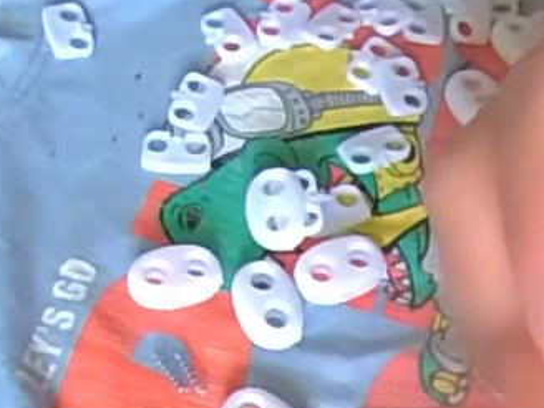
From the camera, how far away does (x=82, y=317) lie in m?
0.209

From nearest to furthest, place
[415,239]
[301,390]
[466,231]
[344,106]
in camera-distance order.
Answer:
[466,231]
[301,390]
[415,239]
[344,106]

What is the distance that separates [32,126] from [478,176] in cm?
14.2

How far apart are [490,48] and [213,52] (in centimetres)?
7.9

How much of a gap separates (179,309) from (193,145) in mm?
49

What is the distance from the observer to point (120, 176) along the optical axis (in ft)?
0.776

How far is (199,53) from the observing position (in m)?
0.261

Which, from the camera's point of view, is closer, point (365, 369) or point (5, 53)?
point (365, 369)

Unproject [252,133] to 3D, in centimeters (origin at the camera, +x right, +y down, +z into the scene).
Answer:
(-0.5, -1.9, 24.8)

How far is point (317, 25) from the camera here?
0.874 feet

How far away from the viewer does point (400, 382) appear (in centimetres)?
21.1

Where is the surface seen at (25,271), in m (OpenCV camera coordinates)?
(-0.058, 0.016, 0.214)

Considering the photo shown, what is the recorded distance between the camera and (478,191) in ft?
0.440

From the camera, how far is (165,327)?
213 mm

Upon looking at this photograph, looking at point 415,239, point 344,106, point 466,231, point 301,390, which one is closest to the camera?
point 466,231

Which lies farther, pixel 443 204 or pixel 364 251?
pixel 364 251

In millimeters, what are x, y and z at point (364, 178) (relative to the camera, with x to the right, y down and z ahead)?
(24, -7, 241)

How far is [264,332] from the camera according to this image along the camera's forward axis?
211 mm

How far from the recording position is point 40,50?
25.6cm

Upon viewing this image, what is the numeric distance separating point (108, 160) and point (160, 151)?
14mm

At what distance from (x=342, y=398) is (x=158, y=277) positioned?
50 mm

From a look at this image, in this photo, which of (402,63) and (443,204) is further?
(402,63)

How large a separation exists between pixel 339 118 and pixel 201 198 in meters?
0.046
